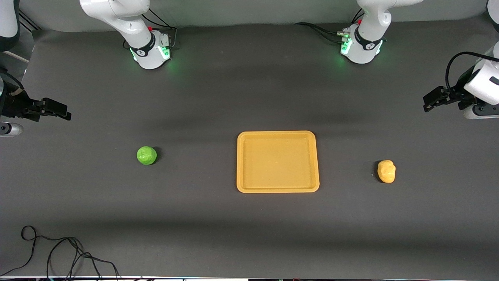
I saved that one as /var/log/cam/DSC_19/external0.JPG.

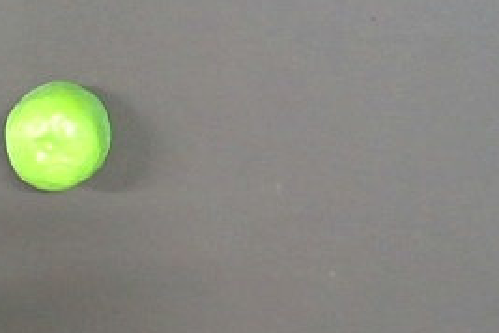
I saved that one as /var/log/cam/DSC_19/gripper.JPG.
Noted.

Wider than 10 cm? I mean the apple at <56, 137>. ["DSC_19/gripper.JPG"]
No.

